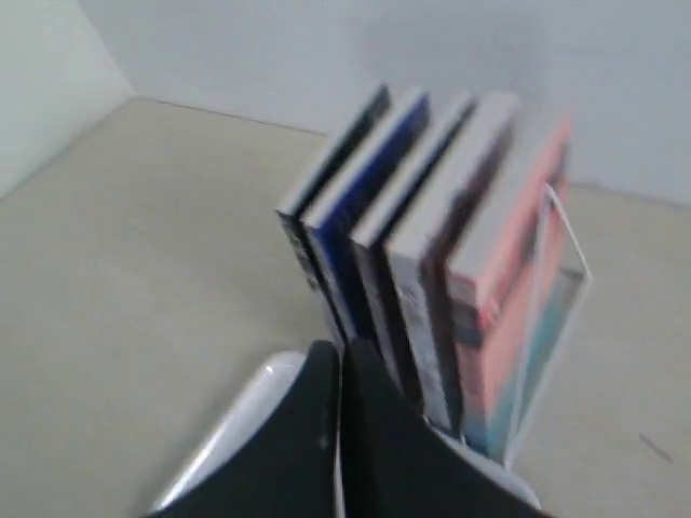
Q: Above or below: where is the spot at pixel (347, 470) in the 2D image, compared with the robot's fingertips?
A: below
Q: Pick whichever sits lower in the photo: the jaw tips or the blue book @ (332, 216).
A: the jaw tips
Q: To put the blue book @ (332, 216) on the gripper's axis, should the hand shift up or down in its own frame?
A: down
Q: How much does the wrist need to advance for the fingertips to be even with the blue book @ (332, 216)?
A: roughly 20.9 cm
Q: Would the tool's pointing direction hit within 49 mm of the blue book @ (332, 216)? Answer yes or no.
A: yes
